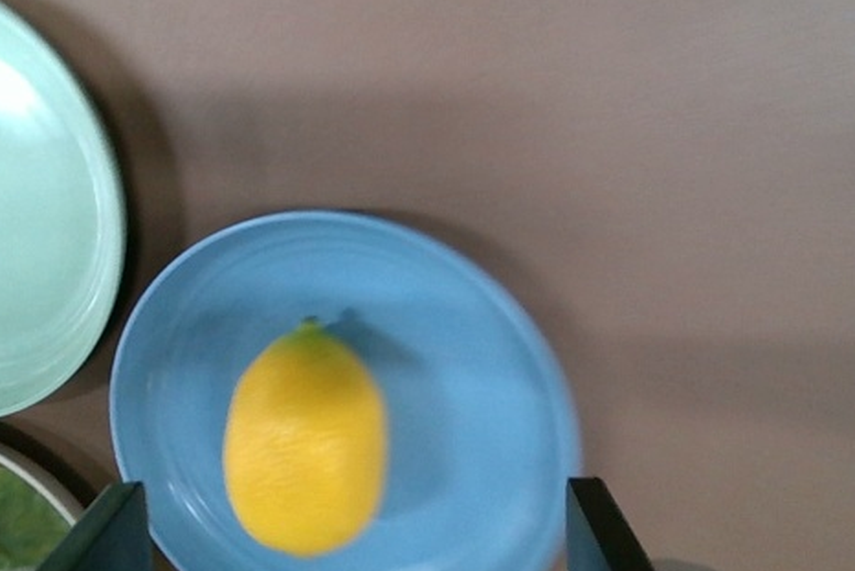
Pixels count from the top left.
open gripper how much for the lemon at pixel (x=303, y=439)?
62 mm.
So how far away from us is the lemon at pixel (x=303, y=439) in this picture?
257 mm.
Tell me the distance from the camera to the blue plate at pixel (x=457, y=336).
286 mm.
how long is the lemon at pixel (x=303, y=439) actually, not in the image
89 mm.
